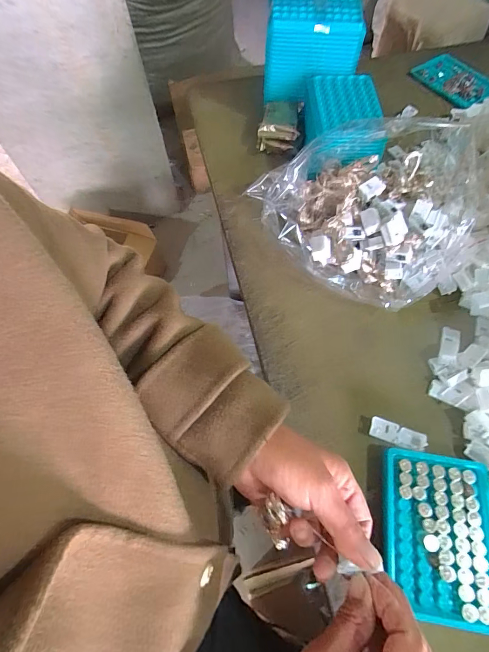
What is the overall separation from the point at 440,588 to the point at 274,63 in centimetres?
61.3

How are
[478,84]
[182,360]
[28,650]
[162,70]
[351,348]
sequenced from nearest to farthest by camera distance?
1. [28,650]
2. [182,360]
3. [351,348]
4. [478,84]
5. [162,70]

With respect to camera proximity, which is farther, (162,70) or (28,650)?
(162,70)

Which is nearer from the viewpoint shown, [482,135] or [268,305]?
[268,305]

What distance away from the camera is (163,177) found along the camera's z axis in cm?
117.7

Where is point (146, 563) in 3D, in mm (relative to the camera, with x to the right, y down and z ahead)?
(-55, 134, 200)

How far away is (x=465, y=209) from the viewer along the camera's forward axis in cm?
39.1

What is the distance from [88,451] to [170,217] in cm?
127.0

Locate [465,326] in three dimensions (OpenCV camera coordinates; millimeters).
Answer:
(260, 1, 403)

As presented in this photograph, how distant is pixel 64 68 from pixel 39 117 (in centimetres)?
15.6

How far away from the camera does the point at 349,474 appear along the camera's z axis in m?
0.28

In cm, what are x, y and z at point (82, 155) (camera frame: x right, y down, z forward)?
(-48.2, -50.6, 103.7)

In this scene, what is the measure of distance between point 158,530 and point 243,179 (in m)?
0.46

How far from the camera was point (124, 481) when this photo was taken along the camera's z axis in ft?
0.65

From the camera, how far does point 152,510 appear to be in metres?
0.20

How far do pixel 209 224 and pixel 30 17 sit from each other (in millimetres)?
726

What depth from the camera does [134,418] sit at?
0.20 meters

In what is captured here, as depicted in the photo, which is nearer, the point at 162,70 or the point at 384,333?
the point at 384,333

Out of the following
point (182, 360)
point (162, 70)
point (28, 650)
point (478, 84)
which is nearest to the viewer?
point (28, 650)

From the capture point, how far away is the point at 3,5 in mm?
691

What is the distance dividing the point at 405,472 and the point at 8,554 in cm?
30.9

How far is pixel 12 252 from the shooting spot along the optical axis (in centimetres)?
15.5

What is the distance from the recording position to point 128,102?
0.93m
